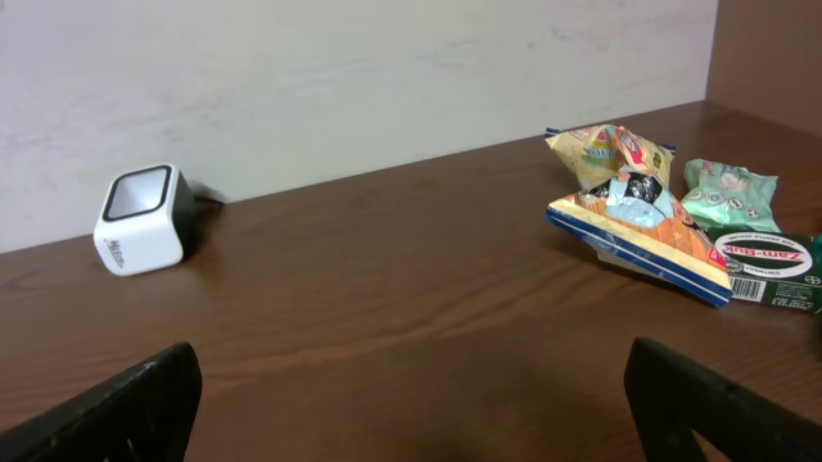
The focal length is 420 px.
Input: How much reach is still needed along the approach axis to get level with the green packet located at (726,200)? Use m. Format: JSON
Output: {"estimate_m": 0.27}
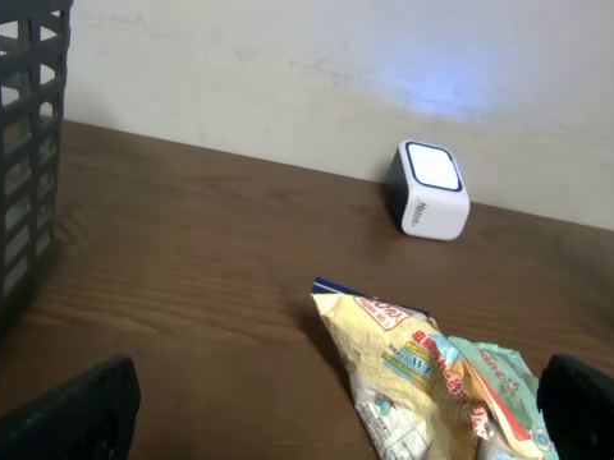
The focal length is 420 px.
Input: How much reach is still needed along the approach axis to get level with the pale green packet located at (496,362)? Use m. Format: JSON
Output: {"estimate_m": 0.14}
